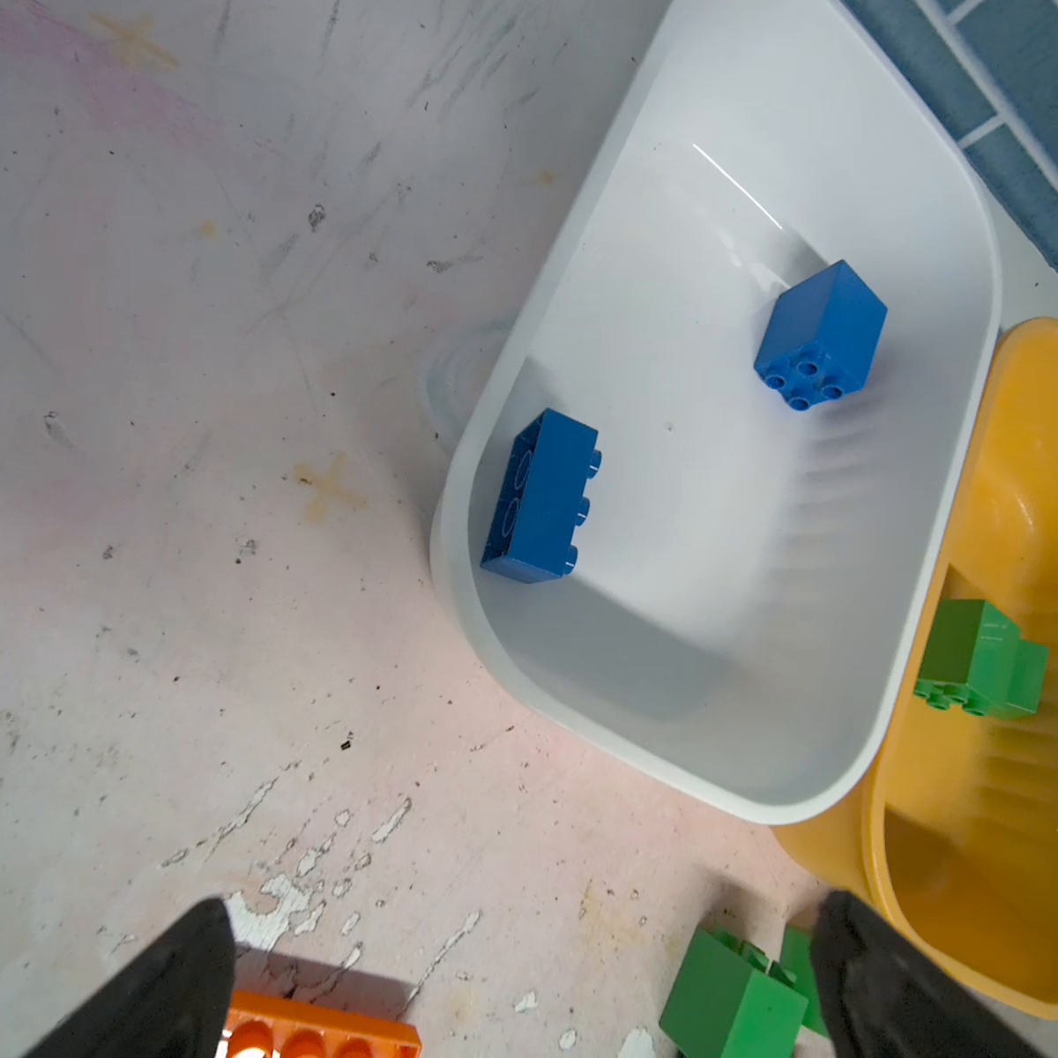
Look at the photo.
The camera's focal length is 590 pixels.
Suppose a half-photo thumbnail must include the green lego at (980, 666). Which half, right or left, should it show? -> Right.
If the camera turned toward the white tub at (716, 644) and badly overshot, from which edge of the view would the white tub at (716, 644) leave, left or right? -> Left.
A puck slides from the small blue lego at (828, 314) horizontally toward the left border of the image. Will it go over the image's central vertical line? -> Yes.
